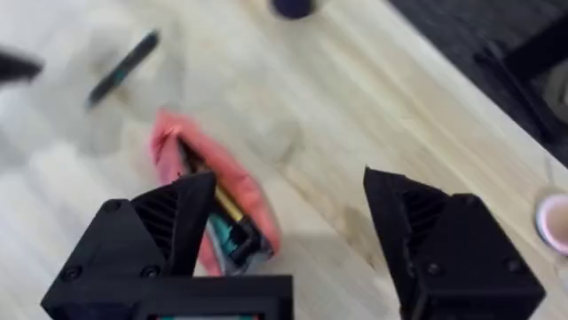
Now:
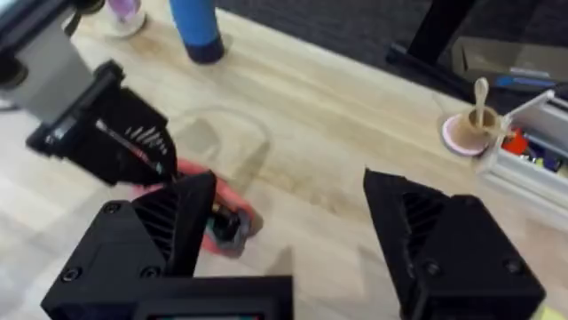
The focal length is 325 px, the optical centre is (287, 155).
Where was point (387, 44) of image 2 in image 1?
[483, 39]
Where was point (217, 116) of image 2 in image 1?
[276, 92]
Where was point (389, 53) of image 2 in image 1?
[480, 52]
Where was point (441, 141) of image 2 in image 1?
[532, 222]
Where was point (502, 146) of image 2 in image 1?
out of view
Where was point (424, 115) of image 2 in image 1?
[524, 180]
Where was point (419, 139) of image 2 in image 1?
[505, 209]
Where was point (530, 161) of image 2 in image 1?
out of view
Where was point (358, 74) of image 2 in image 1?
[463, 98]
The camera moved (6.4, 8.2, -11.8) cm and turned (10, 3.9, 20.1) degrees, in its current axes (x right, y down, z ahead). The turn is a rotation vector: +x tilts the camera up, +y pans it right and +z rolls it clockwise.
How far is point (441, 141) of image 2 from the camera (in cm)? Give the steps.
Same point in image 1: (532, 222)
Lens distortion: small
Without the rotation = (532, 222) rotated by (-10, -3.9, -20.1) degrees = (523, 193)
Shift in x = 523 - 441 = 82 px
Pixels from centre = 523 - 287 = 236 px
Depth = (focal length × move right - pixels from centre × move ahead) / shift = (325 × 6.4 - 236 × (-11.8)) / 82 = (2080 - (-2784.8)) / 82 = 4864.8 / 82 = 59.3 cm
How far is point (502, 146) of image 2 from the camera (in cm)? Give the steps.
Same point in image 1: out of view, so can't triangulate
Estimated depth ≈ 55.7 cm
